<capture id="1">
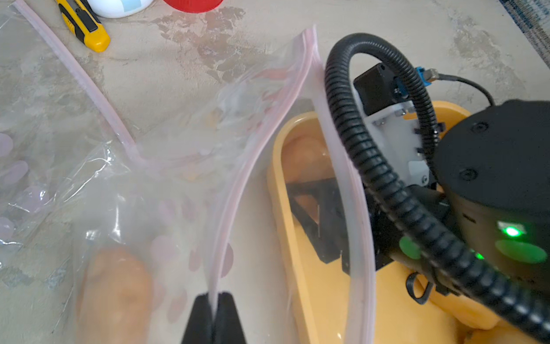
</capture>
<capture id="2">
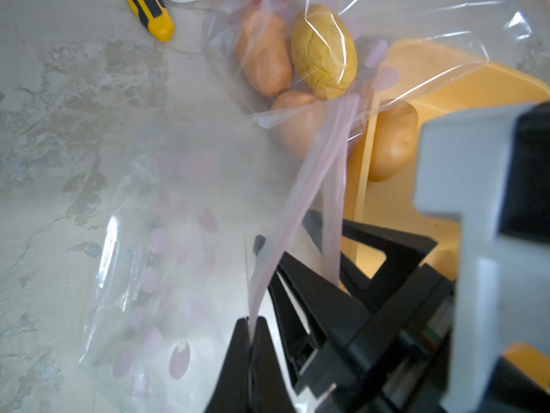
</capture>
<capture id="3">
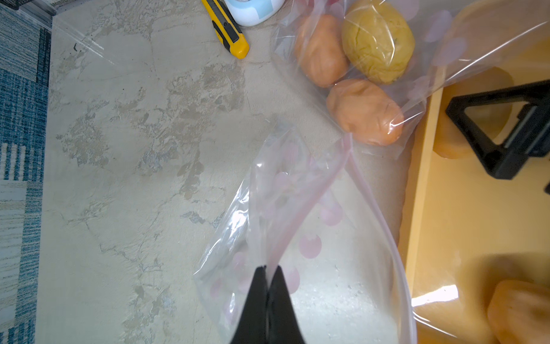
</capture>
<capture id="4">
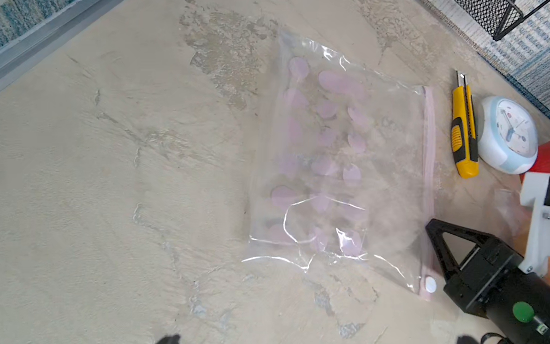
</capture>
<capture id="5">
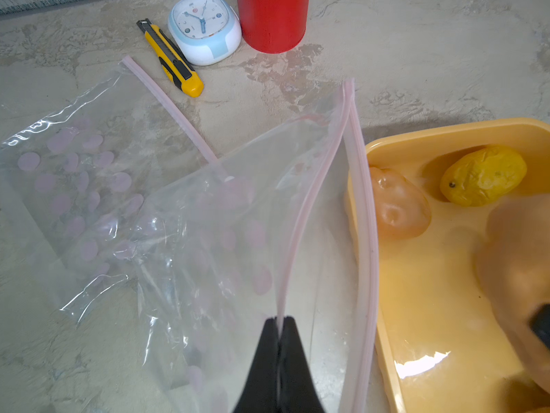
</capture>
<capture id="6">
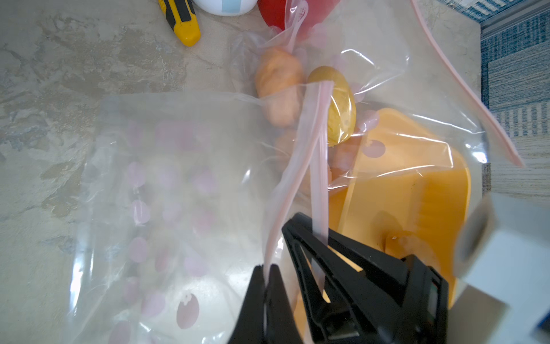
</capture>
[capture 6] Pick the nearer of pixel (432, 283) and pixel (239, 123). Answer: In the depth comparison of pixel (432, 283) and pixel (239, 123), the closer one is pixel (432, 283).
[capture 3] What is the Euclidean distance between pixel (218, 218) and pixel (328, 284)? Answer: The vector from pixel (218, 218) to pixel (328, 284) has a length of 17.3 cm.
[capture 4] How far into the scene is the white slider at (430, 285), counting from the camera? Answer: Looking through the camera, the white slider at (430, 285) is about 32.5 cm away.
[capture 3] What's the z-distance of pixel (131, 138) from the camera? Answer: The distance from the camera to pixel (131, 138) is 34.5 cm.
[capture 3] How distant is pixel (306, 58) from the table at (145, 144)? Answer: The segment joining the table at (145, 144) and pixel (306, 58) has a length of 29.2 cm.
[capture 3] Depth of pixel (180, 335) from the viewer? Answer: Looking through the camera, pixel (180, 335) is about 29.6 cm away.
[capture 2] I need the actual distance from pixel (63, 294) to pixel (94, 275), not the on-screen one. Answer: Straight-line distance, pixel (63, 294) to pixel (94, 275): 3.5 cm.
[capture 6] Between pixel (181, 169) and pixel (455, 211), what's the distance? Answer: From pixel (181, 169) to pixel (455, 211) it is 45.7 cm.
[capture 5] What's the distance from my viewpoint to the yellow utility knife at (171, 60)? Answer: The range from the camera to the yellow utility knife at (171, 60) is 33.9 cm.
